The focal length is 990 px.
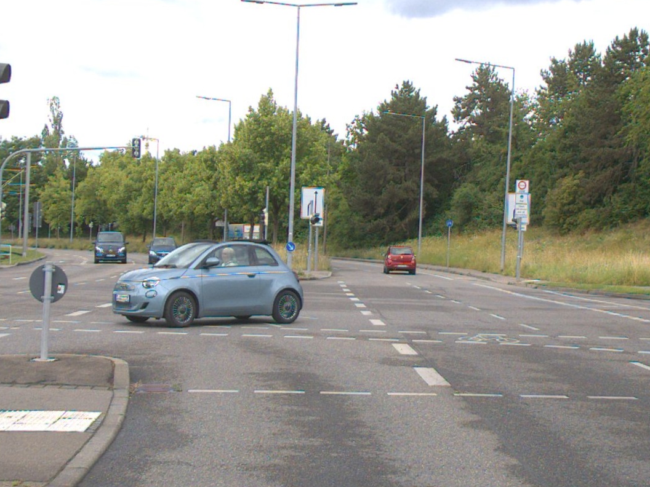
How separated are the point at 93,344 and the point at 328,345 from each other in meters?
3.39

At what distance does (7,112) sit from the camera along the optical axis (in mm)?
8071

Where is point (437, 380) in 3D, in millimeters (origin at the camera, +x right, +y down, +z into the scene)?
(1251, 1459, 11031)

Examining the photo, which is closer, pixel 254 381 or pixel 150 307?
pixel 254 381

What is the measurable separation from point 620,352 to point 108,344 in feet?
24.4

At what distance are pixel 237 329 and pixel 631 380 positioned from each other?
7.70m

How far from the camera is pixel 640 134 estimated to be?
209 ft

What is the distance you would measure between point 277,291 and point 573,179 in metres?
57.0

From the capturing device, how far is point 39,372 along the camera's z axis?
416 inches

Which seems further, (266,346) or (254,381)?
(266,346)

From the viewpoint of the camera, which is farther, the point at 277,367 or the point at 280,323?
the point at 280,323

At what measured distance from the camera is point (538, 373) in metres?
11.8

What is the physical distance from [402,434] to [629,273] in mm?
34198

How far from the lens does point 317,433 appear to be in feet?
26.3

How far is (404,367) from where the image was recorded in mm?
12330

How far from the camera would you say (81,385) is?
1011cm

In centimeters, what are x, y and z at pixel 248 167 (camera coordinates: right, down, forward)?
(-471, -449, 6193)

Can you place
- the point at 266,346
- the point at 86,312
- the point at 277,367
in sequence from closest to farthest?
the point at 277,367, the point at 266,346, the point at 86,312

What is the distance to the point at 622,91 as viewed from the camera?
203 feet

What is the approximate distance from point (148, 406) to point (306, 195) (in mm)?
44198

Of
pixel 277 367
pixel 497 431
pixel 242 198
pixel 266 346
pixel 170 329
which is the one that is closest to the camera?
pixel 497 431

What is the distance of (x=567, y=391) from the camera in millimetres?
10480

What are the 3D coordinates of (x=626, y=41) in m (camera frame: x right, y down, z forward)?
(21.24, -13.59, 69.73)
